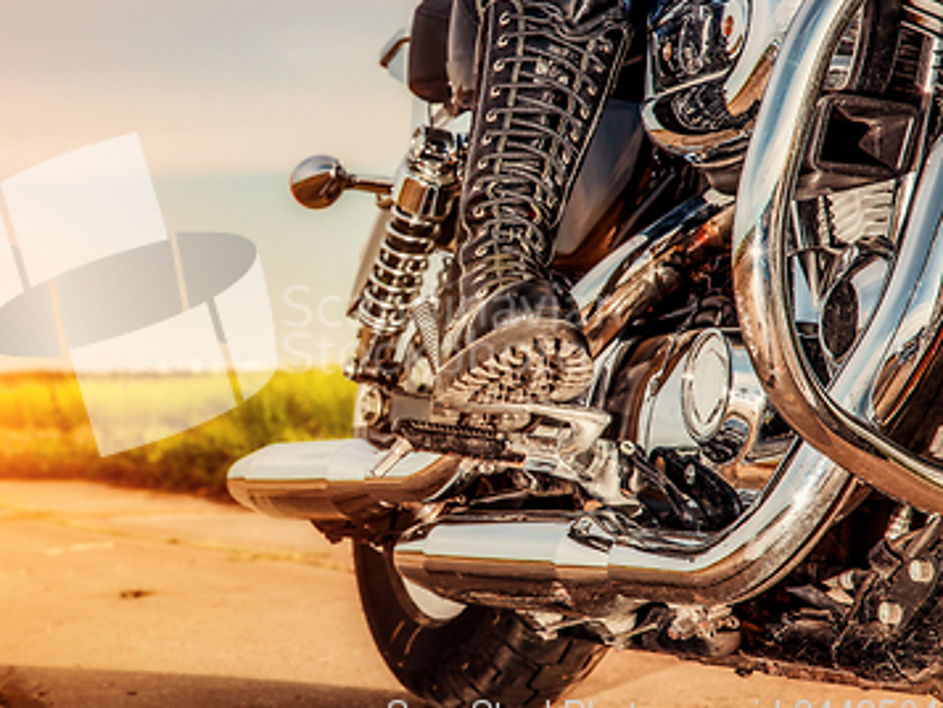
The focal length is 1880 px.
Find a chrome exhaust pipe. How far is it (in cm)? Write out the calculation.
Location: (627, 550)
Endpoints: (405, 577), (838, 508)
Apparent span = √((838 − 405)² + (577 − 508)²) = 438 px
Actual span ≈ 33.4 cm
Distance from the camera = focal length × actual span ÷ apparent span = 1880 × 33.4 ÷ 438 = 143.4 cm
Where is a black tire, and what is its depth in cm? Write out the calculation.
Location: (466, 645)
Endpoints: (363, 606), (574, 685)
Apparent span = √((574 − 363)² + (685 − 606)²) = 225 px
Actual span ≈ 23.4 cm
Distance from the camera = focal length × actual span ÷ apparent span = 1880 × 23.4 ÷ 225 = 195.5 cm
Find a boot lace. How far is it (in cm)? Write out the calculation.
Location: (532, 130)
Endpoints: (497, 278), (561, 11)
Apparent span = √((561 − 497)² + (278 − 11)²) = 275 px
Actual span ≈ 22.4 cm
Distance from the camera = focal length × actual span ÷ apparent span = 1880 × 22.4 ÷ 275 = 153.1 cm
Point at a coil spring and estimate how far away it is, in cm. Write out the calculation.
Location: (397, 273)
Endpoints: (376, 331), (416, 215)
Apparent span = √((416 − 376)² + (331 − 215)²) = 123 px
Actual span ≈ 12.4 cm
Distance from the camera = focal length × actual span ÷ apparent span = 1880 × 12.4 ÷ 123 = 189.5 cm
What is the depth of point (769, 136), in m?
1.296
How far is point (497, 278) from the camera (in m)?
1.490
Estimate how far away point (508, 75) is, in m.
1.553
